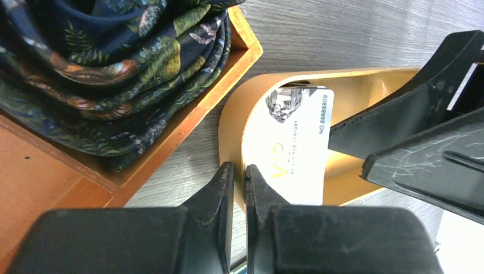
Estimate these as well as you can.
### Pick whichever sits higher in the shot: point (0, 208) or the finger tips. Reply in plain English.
In the shot, the finger tips appear higher than point (0, 208).

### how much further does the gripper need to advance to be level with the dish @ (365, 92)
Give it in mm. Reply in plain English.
Measured along the approach axis, the fingertips are short of the dish @ (365, 92) by 105 mm.

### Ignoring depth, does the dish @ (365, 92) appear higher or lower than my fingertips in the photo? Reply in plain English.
The dish @ (365, 92) is higher in the photo.

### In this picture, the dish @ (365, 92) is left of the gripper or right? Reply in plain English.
Horizontally, the dish @ (365, 92) is offset from the gripper to the right.

